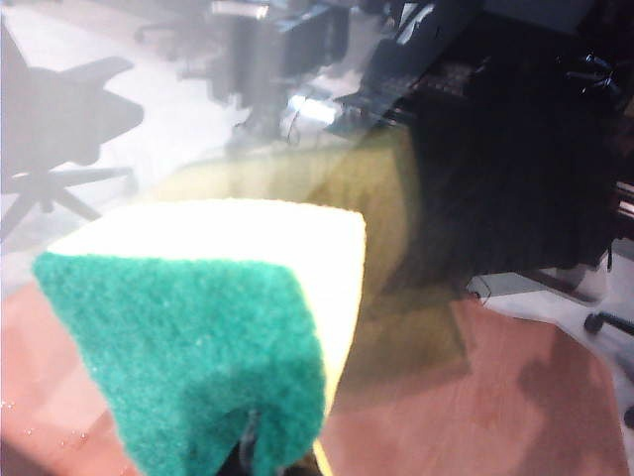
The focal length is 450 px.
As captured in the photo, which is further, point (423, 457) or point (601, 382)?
point (601, 382)

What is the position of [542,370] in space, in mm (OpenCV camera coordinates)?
(297, 181, 612)

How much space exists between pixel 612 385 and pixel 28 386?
0.718 metres

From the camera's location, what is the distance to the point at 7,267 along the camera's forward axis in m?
0.588

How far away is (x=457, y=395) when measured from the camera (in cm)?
55.7

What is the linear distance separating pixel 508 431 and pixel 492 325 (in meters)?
0.164

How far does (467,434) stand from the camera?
0.519m

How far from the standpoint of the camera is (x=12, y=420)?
446 mm

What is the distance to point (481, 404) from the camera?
0.554 m

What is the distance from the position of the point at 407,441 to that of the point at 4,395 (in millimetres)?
428

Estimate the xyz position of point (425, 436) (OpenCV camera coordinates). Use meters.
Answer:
(0.115, 0.225, 0.508)

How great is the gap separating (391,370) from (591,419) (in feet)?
0.842

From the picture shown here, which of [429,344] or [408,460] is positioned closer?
[408,460]

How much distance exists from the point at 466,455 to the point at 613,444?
0.649 feet

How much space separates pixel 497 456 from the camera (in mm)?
505

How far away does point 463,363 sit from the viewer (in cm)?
59.6

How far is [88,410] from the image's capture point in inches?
18.39

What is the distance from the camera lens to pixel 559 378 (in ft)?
1.989

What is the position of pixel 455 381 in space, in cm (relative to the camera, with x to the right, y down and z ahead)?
(16.8, 18.3, 57.2)

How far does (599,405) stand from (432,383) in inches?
8.84
